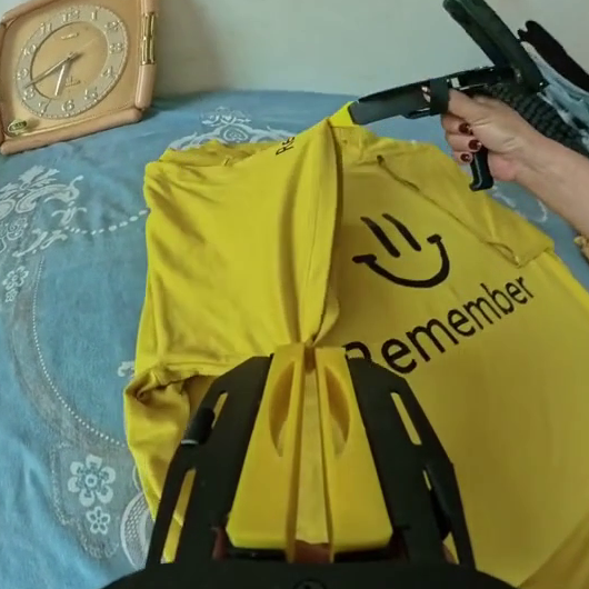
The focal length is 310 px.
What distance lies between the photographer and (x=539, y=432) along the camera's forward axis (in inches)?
9.43

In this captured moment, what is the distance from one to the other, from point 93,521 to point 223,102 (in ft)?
2.598

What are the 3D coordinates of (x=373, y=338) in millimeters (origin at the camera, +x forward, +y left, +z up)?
(292, -76, -41)

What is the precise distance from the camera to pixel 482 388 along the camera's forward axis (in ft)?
0.880

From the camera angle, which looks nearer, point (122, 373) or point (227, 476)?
point (227, 476)

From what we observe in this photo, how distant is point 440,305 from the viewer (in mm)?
332

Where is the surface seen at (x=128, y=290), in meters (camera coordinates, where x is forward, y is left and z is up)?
(0.304, 0.173, 0.010)

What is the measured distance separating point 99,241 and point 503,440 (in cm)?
50.0

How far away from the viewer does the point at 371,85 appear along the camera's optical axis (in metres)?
0.800

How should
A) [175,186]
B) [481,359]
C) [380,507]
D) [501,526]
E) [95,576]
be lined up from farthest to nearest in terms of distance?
1. [175,186]
2. [481,359]
3. [501,526]
4. [95,576]
5. [380,507]

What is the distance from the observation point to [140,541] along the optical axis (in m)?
0.158

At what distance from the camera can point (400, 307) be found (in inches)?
12.70

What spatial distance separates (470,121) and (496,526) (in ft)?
1.183

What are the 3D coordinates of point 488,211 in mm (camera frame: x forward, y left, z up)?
(489, -338, 161)

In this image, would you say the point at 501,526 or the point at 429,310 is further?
the point at 429,310

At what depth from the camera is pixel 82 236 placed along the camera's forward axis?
0.354 m

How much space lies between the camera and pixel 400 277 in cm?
35.1

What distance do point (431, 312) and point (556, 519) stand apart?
0.849 feet

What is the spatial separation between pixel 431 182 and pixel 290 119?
1.047 ft

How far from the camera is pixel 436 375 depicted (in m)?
0.273

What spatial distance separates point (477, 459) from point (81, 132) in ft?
2.825

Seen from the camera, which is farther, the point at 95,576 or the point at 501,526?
the point at 501,526

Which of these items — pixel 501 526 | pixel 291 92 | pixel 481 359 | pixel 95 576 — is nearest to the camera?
pixel 95 576
